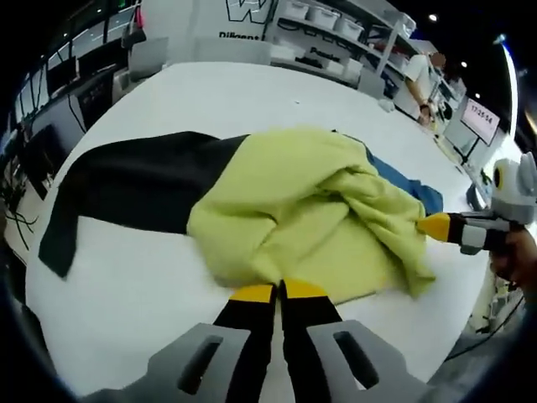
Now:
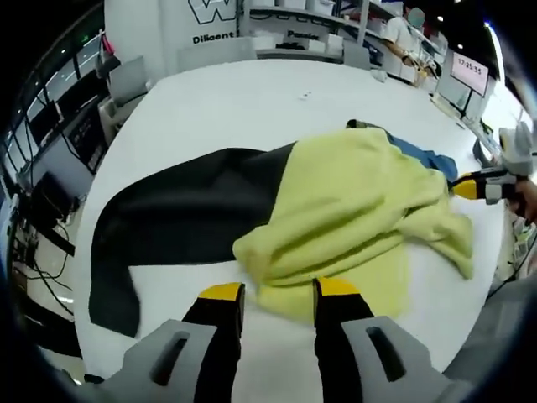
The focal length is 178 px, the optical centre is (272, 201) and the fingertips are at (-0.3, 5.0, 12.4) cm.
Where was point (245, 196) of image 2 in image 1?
[191, 174]
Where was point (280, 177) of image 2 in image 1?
[227, 162]
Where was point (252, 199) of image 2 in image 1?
[196, 178]
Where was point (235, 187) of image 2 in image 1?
[185, 165]
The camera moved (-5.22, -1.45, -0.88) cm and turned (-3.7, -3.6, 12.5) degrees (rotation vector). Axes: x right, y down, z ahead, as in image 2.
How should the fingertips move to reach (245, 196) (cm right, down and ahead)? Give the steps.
Match in image 1: (191, 174)
Lens distortion: too large to triangulate
Depth ≈ 18.5 cm
Right of the camera = (x − centre x) × depth ÷ focal length = (245 − 272) × 18.5 ÷ 178 = -2.8 cm
Down from the camera = (y − centre y) × depth ÷ focal length = (196 − 201) × 18.5 ÷ 178 = -0.5 cm
From the fingertips = (right, down, depth) − fingertips = (-2.8, -0.5, 18.5) − (-0.3, 5.0, 12.4) = (-2.5, -5.5, 6.1) cm
Between the fingers? no
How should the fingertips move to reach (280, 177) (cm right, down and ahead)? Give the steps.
Match in image 1: (227, 162)
Lens distortion: small
With the camera's turn undone = (227, 162) rotated by (3.7, 3.6, -12.5) degrees = (230, 160)
Shift in x = 230 − 280 = -50 px
Pixels from centre = 230 − 272 = -42 px
Depth = (focal length × move right − pixels from centre × move ahead) ÷ shift = (178 × (-5.22) − (-42) × (-0.88)) ÷ (-50) = (-929.16 − 36.96) ÷ (-50) = -966.12 ÷ (-50) = 19.3 cm
Right of the camera = (x − centre x) × depth ÷ focal length = (280 − 272) × 19.3 ÷ 178 = 0.9 cm
Down from the camera = (y − centre y) × depth ÷ focal length = (177 − 201) × 19.3 ÷ 178 = -2.6 cm
From the fingertips = (right, down, depth) − fingertips = (0.9, -2.6, 19.3) − (-0.3, 5.0, 12.4) = (1.2, -7.6, 6.9) cm
Between the fingers? no
